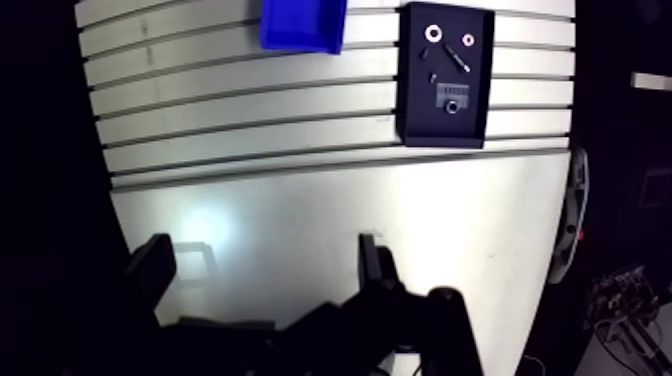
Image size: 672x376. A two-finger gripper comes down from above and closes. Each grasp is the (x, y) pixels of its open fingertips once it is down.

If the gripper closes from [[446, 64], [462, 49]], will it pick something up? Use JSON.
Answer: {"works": true}

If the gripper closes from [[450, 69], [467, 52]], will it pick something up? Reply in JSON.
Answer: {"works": true}

